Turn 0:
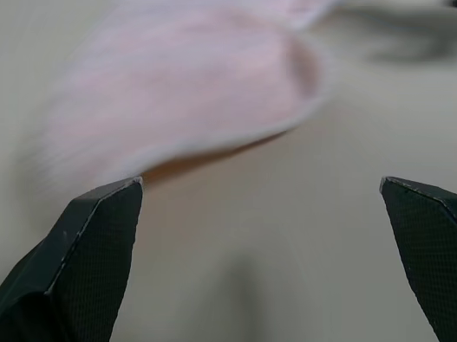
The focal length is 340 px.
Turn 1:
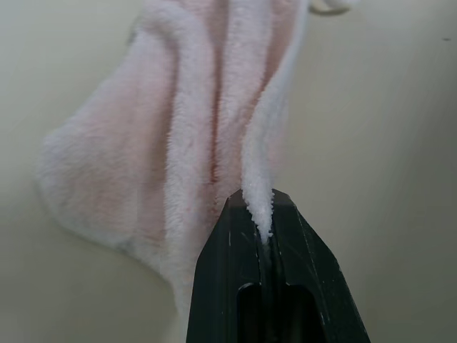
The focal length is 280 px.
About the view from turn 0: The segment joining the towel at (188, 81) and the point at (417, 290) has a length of 18 cm.
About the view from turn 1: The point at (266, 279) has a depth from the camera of 6 cm.
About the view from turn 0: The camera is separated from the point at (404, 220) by 9 cm.
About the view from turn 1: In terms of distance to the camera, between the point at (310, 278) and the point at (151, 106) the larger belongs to the point at (151, 106).
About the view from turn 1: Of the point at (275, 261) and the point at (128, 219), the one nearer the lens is the point at (275, 261).
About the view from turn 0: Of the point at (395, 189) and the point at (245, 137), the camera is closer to the point at (395, 189).
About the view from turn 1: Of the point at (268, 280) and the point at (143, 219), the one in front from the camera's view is the point at (268, 280).
